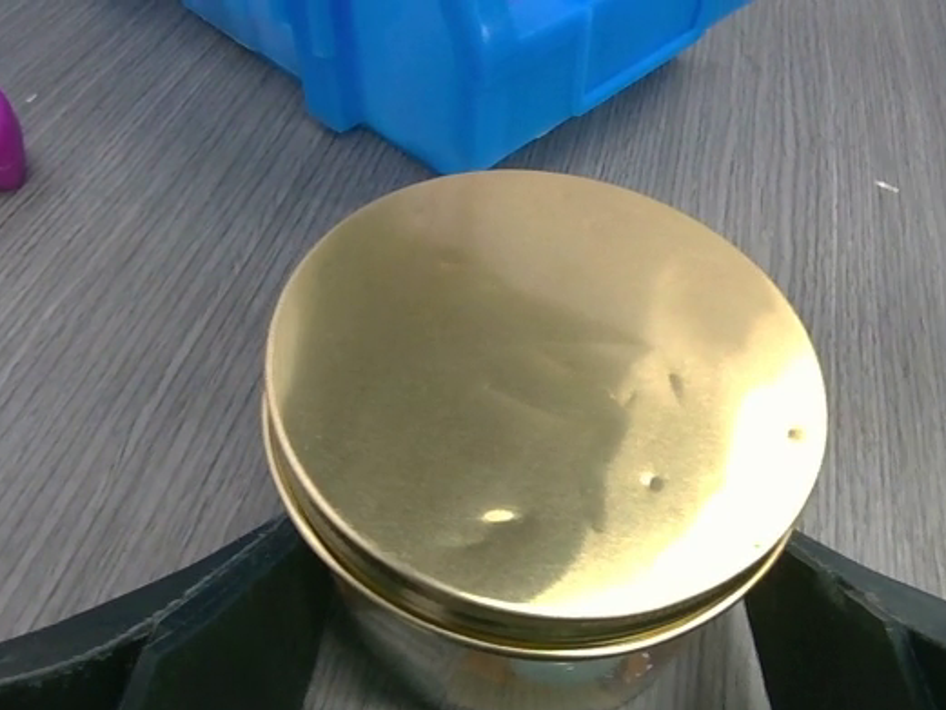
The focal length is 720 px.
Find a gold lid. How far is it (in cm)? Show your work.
Position in the image: (545, 400)
Edges: (268, 388), (825, 409)
Size in the image = √((825 − 268)² + (409 − 388)²) = 557 px
Physical size ≈ 7.7 cm
Depth = focal length × physical size / size in the image = 720 × 7.7 / 557 = 10.0 cm
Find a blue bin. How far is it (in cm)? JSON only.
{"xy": [462, 80], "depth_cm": 17.1}
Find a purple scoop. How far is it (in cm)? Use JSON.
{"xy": [0, 177], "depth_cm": 19.1}
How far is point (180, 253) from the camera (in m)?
0.192
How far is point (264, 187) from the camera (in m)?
0.209
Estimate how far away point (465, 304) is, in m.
0.105
